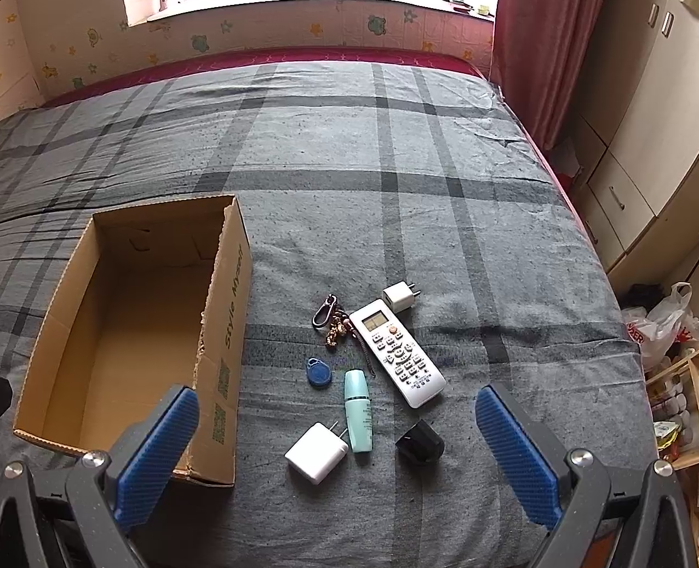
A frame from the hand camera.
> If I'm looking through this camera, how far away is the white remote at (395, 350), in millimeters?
Its depth is about 367 mm.
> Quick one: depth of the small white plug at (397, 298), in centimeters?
I'd say 40.0 cm.
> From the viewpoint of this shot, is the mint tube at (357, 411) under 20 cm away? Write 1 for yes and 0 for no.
0
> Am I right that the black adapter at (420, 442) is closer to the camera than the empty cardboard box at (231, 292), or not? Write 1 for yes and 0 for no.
1
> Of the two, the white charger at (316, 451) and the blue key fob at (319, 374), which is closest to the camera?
It looks like the white charger is nearer.
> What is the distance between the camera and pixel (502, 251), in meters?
Depth: 0.476 m.
